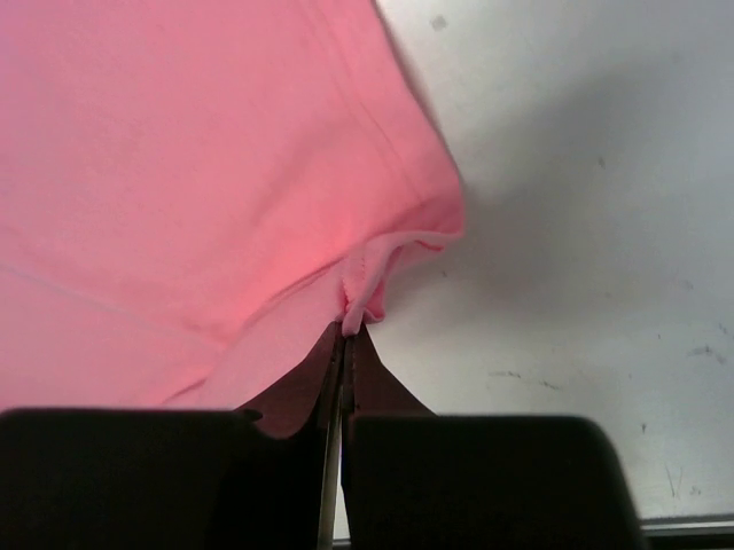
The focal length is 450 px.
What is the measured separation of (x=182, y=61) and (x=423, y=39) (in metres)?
0.092

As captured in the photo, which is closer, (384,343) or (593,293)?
(593,293)

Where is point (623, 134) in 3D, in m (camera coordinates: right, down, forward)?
(0.087, -0.050, 0.151)

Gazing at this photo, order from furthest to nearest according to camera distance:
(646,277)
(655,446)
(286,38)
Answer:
(655,446) → (646,277) → (286,38)

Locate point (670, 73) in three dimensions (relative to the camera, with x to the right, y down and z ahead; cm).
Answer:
(9.5, -6.5, 13.8)

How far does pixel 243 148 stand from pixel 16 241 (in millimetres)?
159

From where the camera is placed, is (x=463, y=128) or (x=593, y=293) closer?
(x=463, y=128)

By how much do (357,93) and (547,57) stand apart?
0.065m

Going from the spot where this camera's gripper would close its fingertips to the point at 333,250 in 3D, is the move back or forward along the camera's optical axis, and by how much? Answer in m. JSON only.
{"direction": "forward", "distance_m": 0.053}

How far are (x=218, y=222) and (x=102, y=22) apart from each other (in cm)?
8.7

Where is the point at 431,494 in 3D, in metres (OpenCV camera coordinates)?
(0.004, 0.014, 0.030)

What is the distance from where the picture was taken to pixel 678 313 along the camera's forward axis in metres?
0.185

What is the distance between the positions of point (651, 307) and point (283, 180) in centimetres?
16.4

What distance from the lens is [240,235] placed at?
0.690 feet

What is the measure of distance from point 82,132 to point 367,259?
5.51 inches

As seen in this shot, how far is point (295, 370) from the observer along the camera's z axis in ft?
0.326

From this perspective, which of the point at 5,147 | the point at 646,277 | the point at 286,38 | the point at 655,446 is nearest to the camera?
the point at 286,38

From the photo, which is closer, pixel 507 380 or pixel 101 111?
pixel 101 111

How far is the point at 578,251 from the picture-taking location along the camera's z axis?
179 mm

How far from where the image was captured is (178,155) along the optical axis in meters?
0.193

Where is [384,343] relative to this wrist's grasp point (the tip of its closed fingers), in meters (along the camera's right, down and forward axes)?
(0.015, 0.015, 0.082)

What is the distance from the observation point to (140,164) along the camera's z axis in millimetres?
200

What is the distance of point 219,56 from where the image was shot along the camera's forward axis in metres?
0.165

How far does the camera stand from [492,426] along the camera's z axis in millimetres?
33

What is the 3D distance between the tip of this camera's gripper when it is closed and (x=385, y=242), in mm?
49

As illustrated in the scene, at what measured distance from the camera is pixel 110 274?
0.807 feet

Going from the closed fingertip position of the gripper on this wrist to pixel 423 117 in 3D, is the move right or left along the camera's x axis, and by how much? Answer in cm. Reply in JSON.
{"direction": "right", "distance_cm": 2.7}
